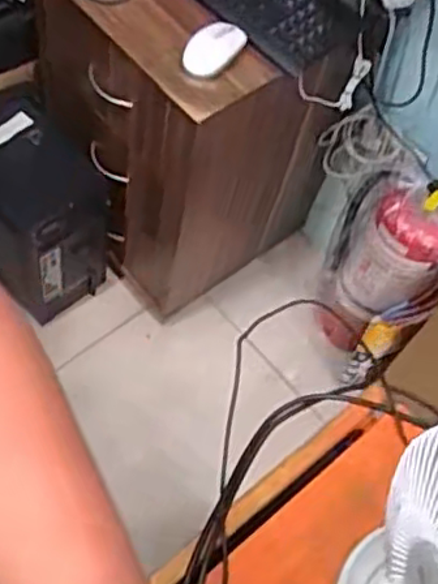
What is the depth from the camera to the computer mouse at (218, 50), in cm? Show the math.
Edges: (234, 25), (189, 75)
Actual size across the line of sight: about 10.1 cm
Apparent size = sqrt((234 - 189)^2 + (75 - 25)^2) = 67 px
Focal length: about 760 px
Distance from the camera = focal length * actual size / apparent size = 760 * 10.1 / 67 = 114.6 cm
